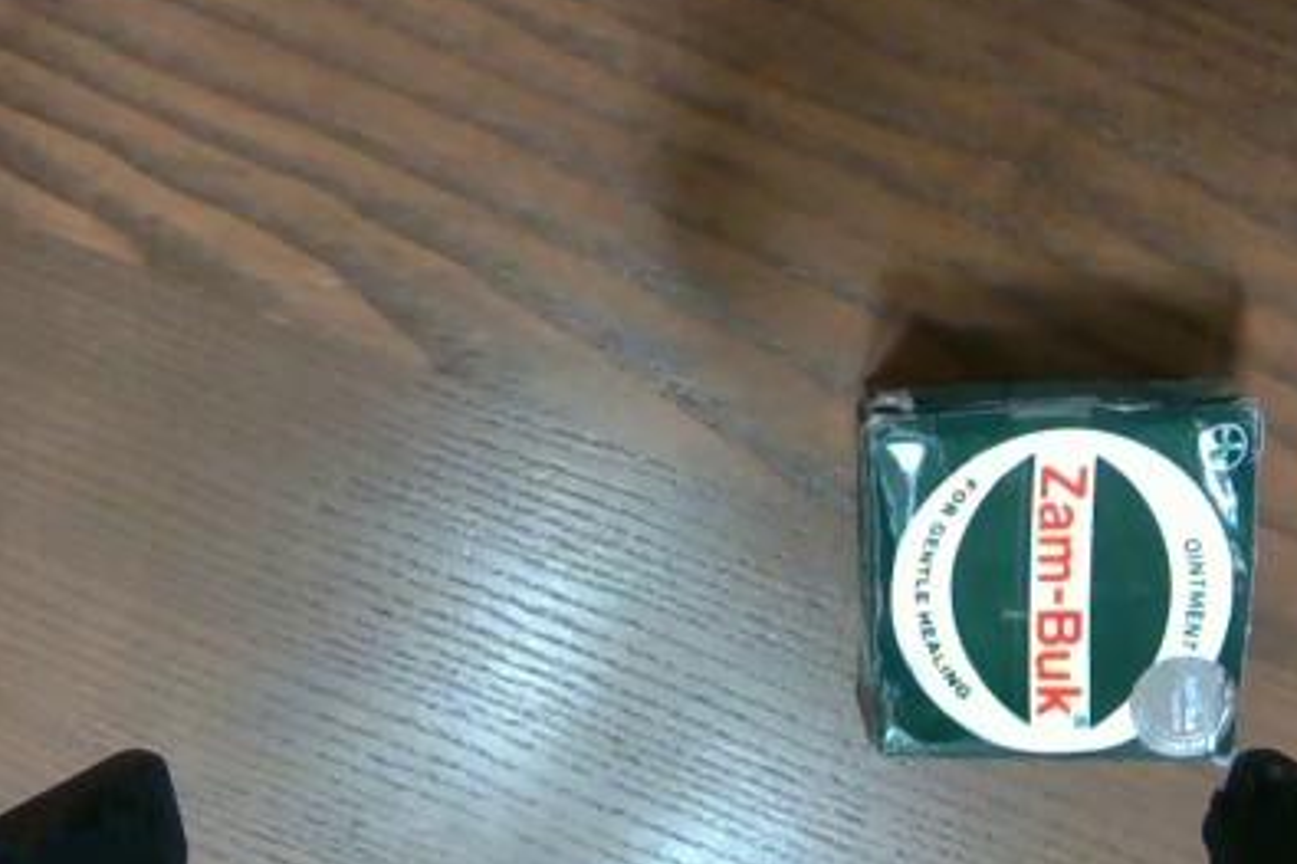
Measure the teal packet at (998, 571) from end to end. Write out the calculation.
Physical span ≈ 6.3 cm
Edges: (861, 571), (1252, 571)
Apparent span = 1252 - 861 = 391 px
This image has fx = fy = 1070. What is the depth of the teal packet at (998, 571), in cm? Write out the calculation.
Depth = focal length * physical span / apparent span = 1070 * 6.3 / 391 = 17.2 cm
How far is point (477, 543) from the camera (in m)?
0.212
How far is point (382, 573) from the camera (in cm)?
21.5
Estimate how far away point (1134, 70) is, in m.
0.183
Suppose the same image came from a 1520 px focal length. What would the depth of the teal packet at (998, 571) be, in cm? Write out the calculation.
Depth = focal length * physical span / apparent span = 1520 * 6.3 / 391 = 24.5 cm
